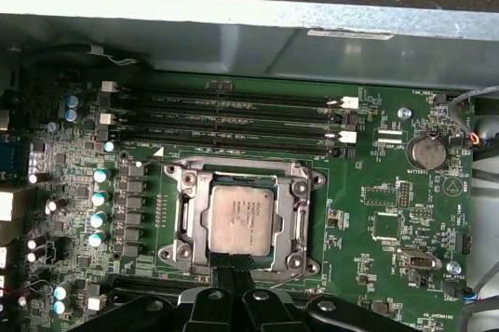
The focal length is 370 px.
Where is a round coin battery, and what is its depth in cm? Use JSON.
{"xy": [426, 152], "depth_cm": 22.6}
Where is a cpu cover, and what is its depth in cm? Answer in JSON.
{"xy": [185, 212], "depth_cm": 23.5}
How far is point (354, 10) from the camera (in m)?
0.091
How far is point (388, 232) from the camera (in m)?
0.232
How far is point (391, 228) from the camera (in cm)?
23.2
